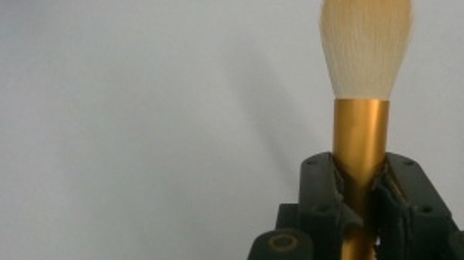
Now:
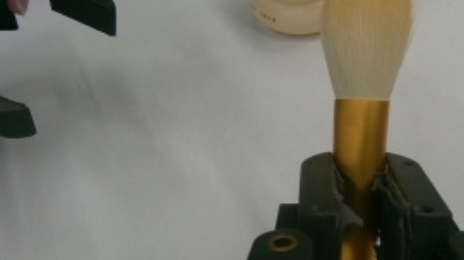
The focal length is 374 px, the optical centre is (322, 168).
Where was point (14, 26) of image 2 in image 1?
out of view
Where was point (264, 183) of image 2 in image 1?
[118, 135]
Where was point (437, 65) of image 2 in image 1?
out of view
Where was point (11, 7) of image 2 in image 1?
moved
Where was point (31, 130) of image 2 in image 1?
moved
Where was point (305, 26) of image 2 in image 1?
out of view
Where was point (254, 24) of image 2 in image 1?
out of view
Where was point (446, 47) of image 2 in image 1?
out of view
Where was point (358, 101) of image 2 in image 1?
moved
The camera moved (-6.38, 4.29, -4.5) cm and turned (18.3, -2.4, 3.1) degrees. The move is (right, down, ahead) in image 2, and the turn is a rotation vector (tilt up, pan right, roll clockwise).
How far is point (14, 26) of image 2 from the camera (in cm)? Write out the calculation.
Same point in image 1: out of view, so can't triangulate
Depth by eye ≈ 22.5 cm
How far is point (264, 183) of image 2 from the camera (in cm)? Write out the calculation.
Same point in image 1: (118, 135)
Lens distortion: small
With the camera's turn undone = (118, 135) rotated by (-18.3, 2.4, -3.1) degrees = (134, 266)
Disparity in x = 134 − 264 = -130 px
Pixels from centre = 134 − 322 = -188 px
Depth = (focal length × move right − pixels from centre × move ahead) ÷ disparity = (374 × (-6.38) − (-188) × (-4.5)) ÷ (-130) = (-2386.12 − 846) ÷ (-130) = -3232.12 ÷ (-130) = 24.9 cm
